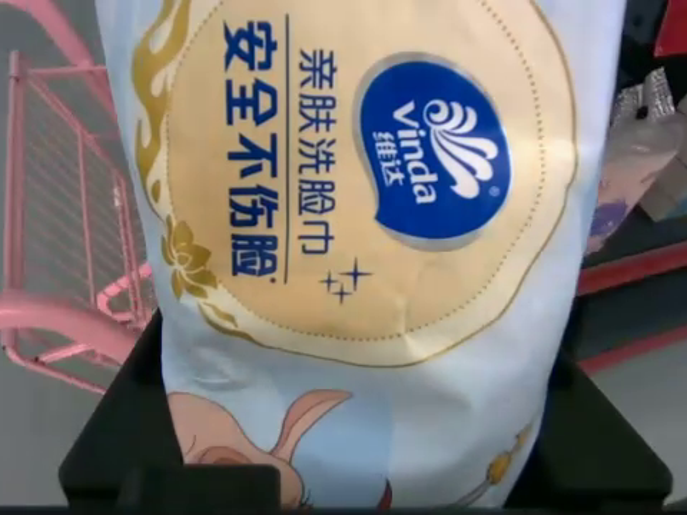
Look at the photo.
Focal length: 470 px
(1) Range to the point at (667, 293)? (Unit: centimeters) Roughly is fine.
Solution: 123 centimeters
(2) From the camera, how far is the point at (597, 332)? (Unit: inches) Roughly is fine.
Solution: 45 inches
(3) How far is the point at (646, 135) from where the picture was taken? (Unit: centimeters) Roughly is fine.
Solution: 61 centimeters
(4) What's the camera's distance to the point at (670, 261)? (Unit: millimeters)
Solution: 786 millimeters
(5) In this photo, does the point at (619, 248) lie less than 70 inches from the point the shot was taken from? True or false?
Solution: true
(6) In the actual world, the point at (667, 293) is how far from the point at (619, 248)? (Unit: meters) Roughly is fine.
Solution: 0.60 meters
